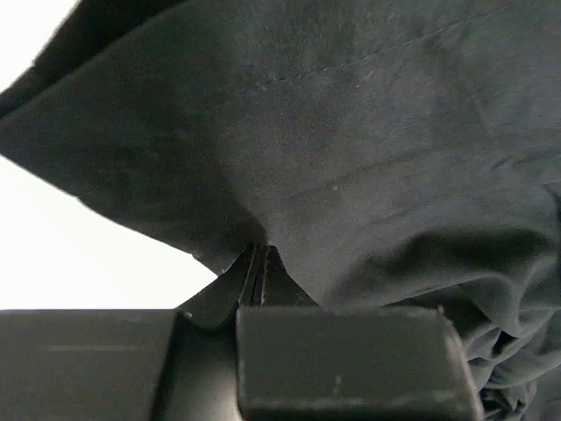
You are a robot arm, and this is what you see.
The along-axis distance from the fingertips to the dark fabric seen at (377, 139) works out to 0.4 in.
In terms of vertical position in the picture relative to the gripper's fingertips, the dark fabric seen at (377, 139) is further up.
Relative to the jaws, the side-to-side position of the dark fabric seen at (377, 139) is 1.6 in to the right.
